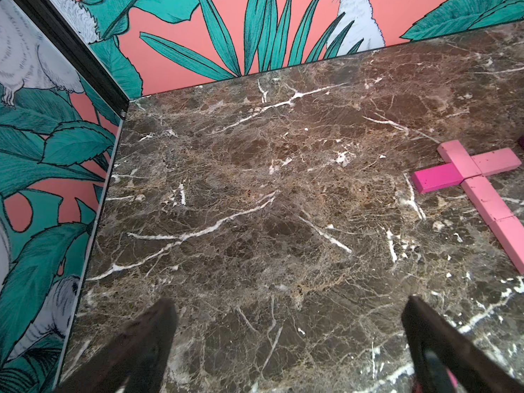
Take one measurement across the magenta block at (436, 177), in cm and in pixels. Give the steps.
True size: about 6.6 cm
Edge pixels: (414, 183), (459, 172)
Size in pixels = sqrt((459 - 414)^2 + (183 - 172)^2) = 46 px
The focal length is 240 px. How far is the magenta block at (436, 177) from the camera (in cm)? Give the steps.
Depth = focal length * true size / size in pixels = 240 * 6.6 / 46 = 34.4 cm
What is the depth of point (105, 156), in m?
0.480
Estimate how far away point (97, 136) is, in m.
0.469
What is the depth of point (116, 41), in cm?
44.8
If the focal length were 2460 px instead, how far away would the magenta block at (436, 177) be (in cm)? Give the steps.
Depth = focal length * true size / size in pixels = 2460 * 6.6 / 46 = 353.0 cm
